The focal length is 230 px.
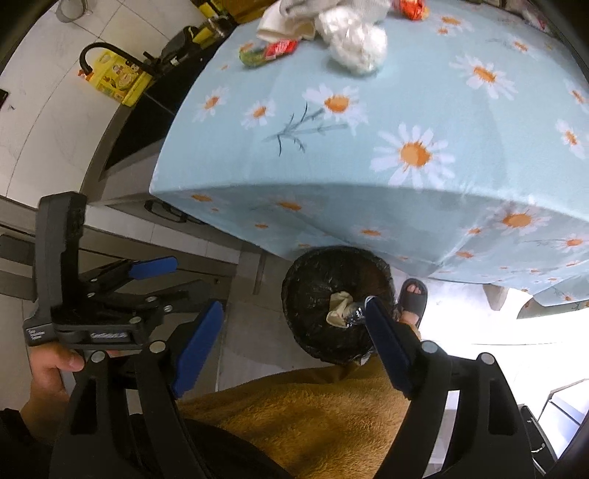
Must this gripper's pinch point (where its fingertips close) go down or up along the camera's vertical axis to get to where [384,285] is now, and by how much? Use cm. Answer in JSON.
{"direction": "down", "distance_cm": 4.7}

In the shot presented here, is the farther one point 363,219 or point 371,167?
point 363,219

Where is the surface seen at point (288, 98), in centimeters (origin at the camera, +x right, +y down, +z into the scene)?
(-0.3, -13.3, 17.5)

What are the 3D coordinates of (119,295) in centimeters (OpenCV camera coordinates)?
(-12.6, 3.7, 12.7)

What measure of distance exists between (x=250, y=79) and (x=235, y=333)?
1.160 metres

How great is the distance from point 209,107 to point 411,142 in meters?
0.237

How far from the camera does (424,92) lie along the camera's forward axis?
4.77 inches

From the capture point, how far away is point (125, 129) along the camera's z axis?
1.559 feet

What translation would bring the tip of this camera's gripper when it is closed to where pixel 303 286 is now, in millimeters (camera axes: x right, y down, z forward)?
(27, 60, 392)

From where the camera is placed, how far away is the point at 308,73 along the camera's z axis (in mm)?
174

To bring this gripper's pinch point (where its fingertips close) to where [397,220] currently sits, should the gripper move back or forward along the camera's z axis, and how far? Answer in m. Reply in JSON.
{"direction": "forward", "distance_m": 0.052}

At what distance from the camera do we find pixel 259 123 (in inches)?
7.17

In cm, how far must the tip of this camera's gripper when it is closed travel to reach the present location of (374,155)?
10.7

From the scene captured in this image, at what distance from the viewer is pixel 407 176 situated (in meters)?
0.119

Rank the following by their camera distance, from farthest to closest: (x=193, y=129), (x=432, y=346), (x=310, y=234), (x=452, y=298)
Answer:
(x=452, y=298) → (x=310, y=234) → (x=193, y=129) → (x=432, y=346)

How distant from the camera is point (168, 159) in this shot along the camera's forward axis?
0.795 ft

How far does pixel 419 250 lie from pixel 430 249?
0.020 meters

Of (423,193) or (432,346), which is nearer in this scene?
(432,346)

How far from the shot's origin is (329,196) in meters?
0.167

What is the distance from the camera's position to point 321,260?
500 mm

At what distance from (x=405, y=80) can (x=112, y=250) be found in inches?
33.52

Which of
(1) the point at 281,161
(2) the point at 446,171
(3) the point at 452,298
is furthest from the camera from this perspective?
(3) the point at 452,298

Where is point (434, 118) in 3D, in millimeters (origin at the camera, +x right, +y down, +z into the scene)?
(99, -87, 116)

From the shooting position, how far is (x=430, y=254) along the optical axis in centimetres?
26.6

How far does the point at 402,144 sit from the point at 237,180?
0.422 feet

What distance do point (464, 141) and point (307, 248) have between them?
39.8cm
